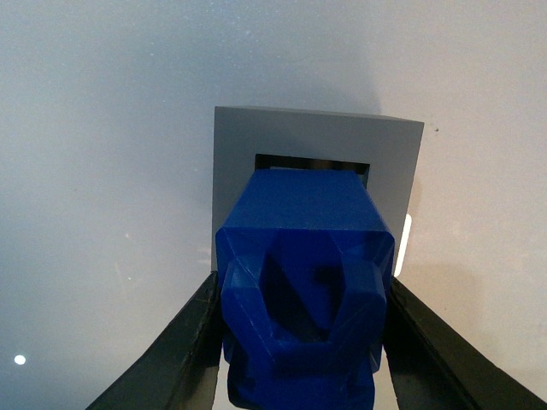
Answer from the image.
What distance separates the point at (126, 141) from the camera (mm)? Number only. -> 243
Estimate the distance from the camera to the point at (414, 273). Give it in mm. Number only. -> 244
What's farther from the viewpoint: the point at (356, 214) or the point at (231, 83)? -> point at (231, 83)
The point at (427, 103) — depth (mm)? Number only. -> 213
